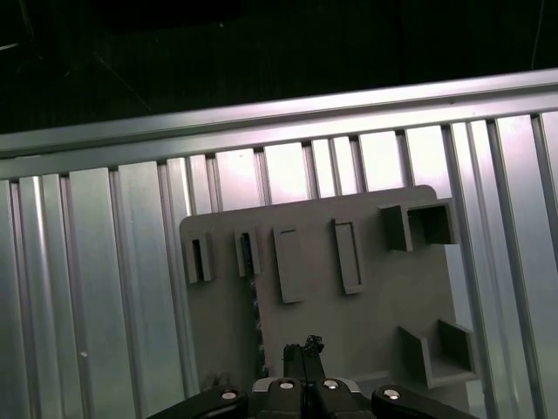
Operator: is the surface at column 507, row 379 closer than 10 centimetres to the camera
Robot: no
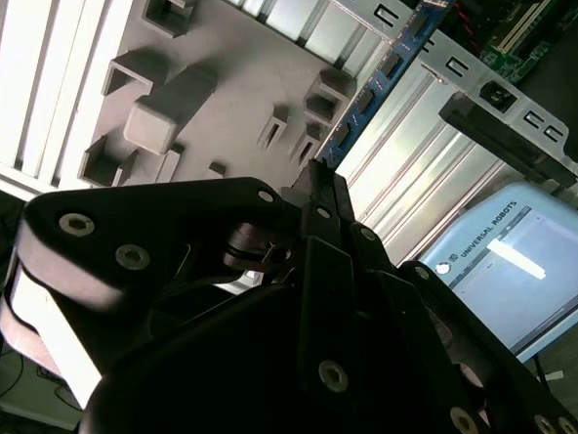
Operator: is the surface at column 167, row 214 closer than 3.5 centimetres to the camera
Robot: no
